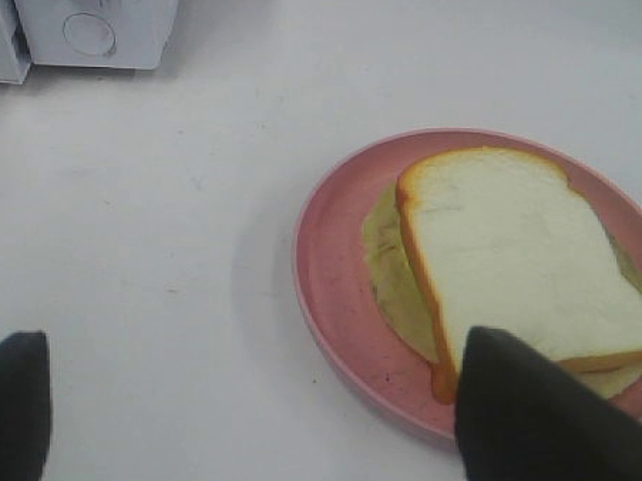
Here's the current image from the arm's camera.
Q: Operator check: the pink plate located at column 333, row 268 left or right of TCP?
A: right
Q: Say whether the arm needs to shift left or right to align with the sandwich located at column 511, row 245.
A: right
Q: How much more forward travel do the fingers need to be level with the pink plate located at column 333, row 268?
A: around 271 millimeters
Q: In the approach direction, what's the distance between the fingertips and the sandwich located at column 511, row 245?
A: around 234 millimeters
